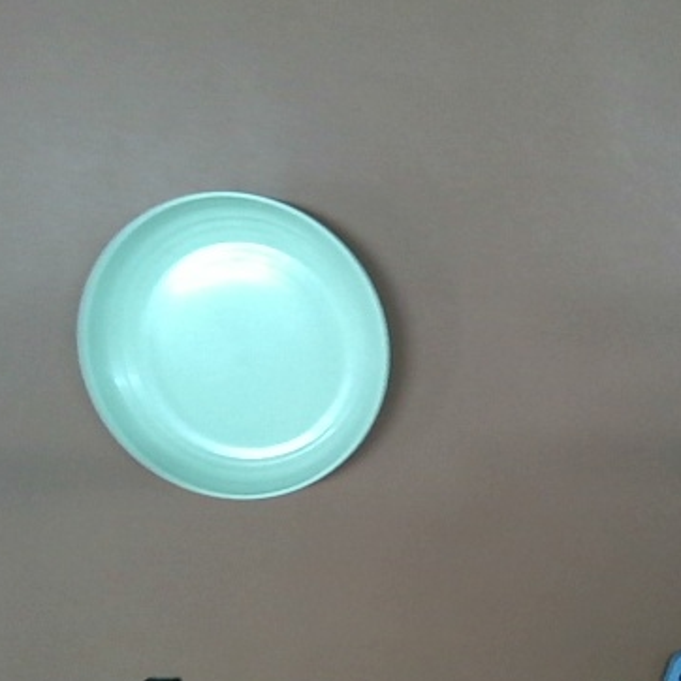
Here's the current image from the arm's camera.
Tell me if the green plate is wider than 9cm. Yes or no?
yes
